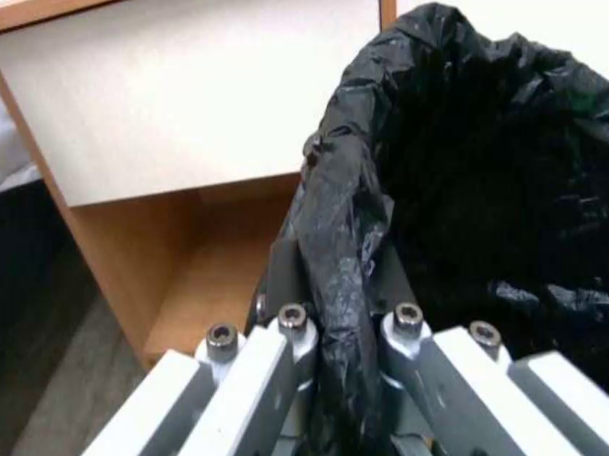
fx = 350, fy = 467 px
Could you check which is nearer to the camera, the black bag at pixel 498,192 or the spot at 64,331?
A. the spot at 64,331 B. the black bag at pixel 498,192
B
How far is the spot at 280,151 from me, looking through this camera?
A. 0.17m B. 0.35m
B
What distance is the spot at 516,170 from the camera at?
A. 0.09m B. 0.20m
B
How far does the camera sit from the spot at 510,207?
A. 0.34m B. 0.88m C. 0.21m D. 0.54m
C
Which is farther out, the spot at 309,274 or the spot at 100,293?
A. the spot at 309,274 B. the spot at 100,293
B
What's the depth of the spot at 127,49 in this frame?
A. 0.16m B. 0.31m C. 0.59m
B
What's the spatial distance between the black bag at pixel 498,192 and the spot at 280,151?
A. 0.11m B. 0.04m C. 0.06m D. 0.20m
D
dist the spot at 516,170 to the spot at 127,49?
A. 0.32m B. 0.15m
A
